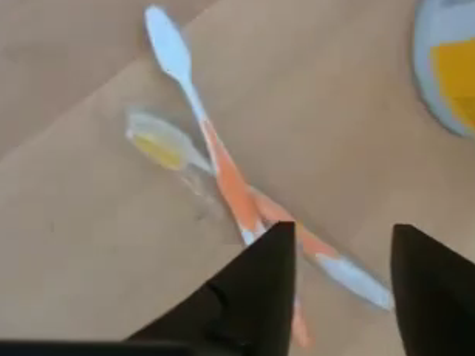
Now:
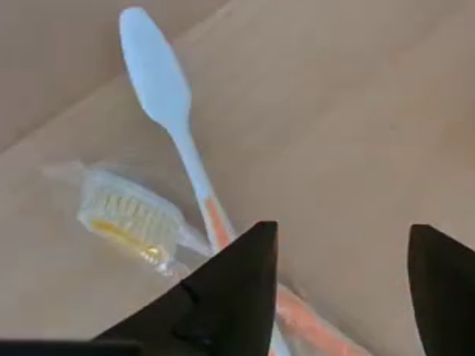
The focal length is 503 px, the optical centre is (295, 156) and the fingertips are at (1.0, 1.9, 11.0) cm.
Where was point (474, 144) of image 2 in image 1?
[395, 96]
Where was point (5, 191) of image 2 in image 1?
[82, 124]
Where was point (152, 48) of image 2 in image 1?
[166, 29]
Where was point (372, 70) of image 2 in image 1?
[313, 45]
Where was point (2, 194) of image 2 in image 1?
[81, 126]
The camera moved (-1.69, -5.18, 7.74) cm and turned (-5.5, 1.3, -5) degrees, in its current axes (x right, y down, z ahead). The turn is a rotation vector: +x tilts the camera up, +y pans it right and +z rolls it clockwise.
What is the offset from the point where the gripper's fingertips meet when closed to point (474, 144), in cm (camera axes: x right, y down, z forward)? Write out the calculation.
Match in image 1: (395, 96)
Lens distortion: small
With the camera's turn undone = (395, 96) rotated by (5.5, -1.3, 5) degrees = (392, 55)
Disparity in y = 55 − 144 = -89 px
Pixels from centre = 55 − 156 = -101 px
Depth = (focal length × move down − pixels from centre × move ahead) / disparity = (503 × (-5.18) − (-101) × 7.74) / (-89) = (-2605.54 − (-781.74)) / (-89) = -1823.8 / (-89) = 20.5 cm
Right of the camera = (x − centre x) × depth / focal length = (474 − 295) × 20.5 / 503 = 7.3 cm
Down from the camera = (y − centre y) × depth / focal length = (144 − 156) × 20.5 / 503 = -0.5 cm
Offset = (right, down, depth) − fingertips = (7.3, -0.5, 20.5) − (1.0, 1.9, 11.0) = (6.3, -2.4, 9.5) cm
Would closing now pinch that exact spot? no
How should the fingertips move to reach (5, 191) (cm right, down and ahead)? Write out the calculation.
Match in image 1: (82, 124)
Lens distortion: small
With the camera's turn undone = (82, 124) rotated by (5.5, -1.3, 5) degrees = (71, 55)
Disparity in y = 55 − 191 = -136 px
Pixels from centre = 55 − 156 = -101 px
Depth = (focal length × move down − pixels from centre × move ahead) / disparity = (503 × (-5.18) − (-101) × 7.74) / (-136) = (-2605.54 − (-781.74)) / (-136) = -1823.8 / (-136) = 13.4 cm
Right of the camera = (x − centre x) × depth / focal length = (5 − 295) × 13.4 / 503 = -7.7 cm
Down from the camera = (y − centre y) × depth / focal length = (191 − 156) × 13.4 / 503 = 0.9 cm
Offset = (right, down, depth) − fingertips = (-7.7, 0.9, 13.4) − (1.0, 1.9, 11.0) = (-8.7, -1.0, 2.4) cm
Would closing now pinch that exact spot? no
